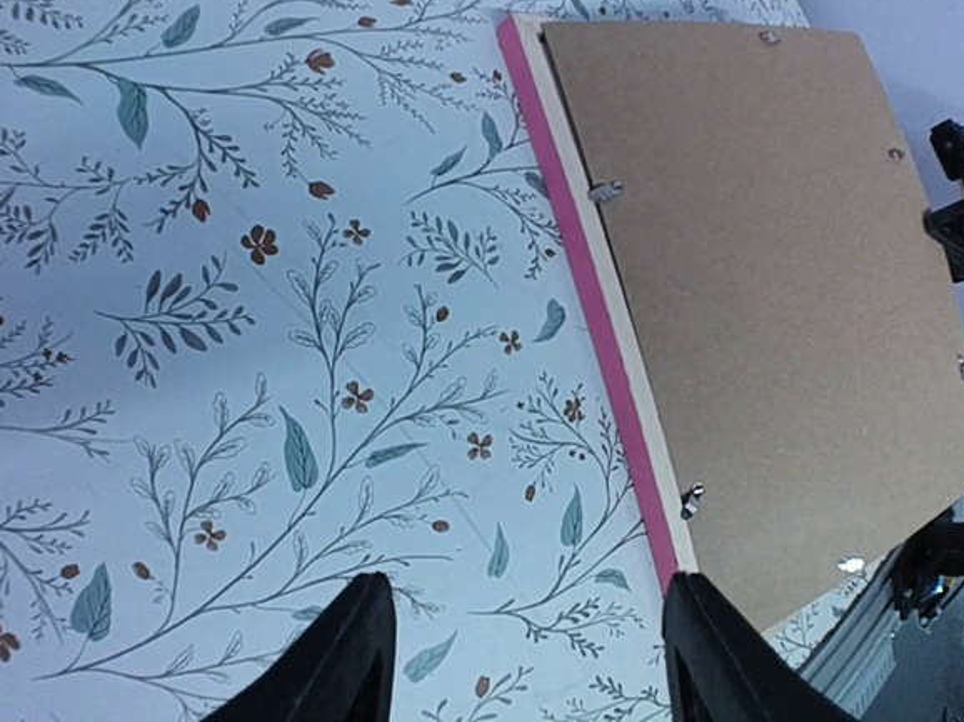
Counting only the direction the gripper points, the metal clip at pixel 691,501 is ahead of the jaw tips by 0.161 meters.
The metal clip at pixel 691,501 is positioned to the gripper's right.
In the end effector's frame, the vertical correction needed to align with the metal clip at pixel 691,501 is 0.134 meters down.
